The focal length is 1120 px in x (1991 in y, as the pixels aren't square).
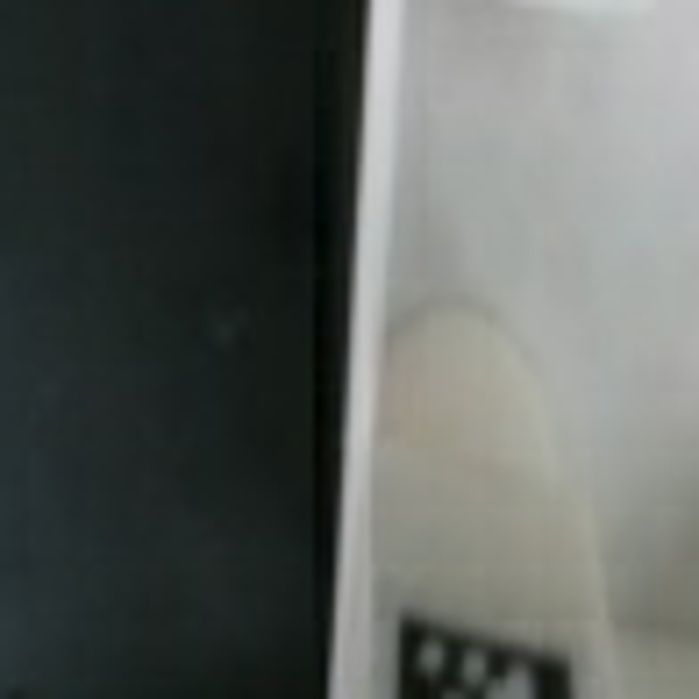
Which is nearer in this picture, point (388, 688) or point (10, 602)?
point (388, 688)

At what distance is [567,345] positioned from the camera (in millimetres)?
180

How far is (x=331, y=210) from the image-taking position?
7.01 inches

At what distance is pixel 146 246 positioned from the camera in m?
0.181

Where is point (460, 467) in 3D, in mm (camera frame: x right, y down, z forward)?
(15, 9, 153)

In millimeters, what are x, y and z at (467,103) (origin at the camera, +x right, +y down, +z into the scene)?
(18, -21, 171)

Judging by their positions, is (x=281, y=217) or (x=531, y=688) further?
(x=281, y=217)

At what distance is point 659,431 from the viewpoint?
0.183 m

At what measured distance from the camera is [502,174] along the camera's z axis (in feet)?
0.570

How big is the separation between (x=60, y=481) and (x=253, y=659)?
0.036 m

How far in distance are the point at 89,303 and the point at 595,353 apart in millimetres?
81

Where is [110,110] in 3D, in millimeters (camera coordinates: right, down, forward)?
(-37, -21, 176)

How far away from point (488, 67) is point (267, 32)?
0.034 meters

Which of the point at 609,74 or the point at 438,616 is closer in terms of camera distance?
the point at 438,616

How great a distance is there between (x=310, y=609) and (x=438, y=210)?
4.6cm

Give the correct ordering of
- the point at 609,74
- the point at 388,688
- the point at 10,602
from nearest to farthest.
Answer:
the point at 388,688 < the point at 609,74 < the point at 10,602

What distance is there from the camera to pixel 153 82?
0.573ft

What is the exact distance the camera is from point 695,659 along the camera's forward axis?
7.49 inches

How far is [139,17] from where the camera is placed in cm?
17.2

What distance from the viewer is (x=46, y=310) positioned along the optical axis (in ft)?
0.604

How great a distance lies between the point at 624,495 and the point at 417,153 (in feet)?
0.159

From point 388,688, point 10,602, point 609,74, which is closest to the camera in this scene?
point 388,688

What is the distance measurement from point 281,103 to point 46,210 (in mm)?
38
